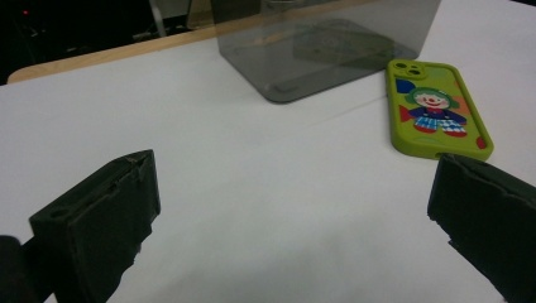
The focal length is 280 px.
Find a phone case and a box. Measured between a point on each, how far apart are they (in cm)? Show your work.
Phone case: pixel (438, 126), depth ≈ 23.8 cm
Box: pixel (302, 46), depth ≈ 24.8 cm
Gap in the image plane ≈ 13.8 cm
Depth gap = 24.8 - 23.8 = 1.0 cm
Total distance = √(gap in the image plane² + depth gap²) = √(13.8² + 1.0²) = 13.8 cm
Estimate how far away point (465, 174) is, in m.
0.073
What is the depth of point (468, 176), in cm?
7.2
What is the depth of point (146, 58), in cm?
36.7
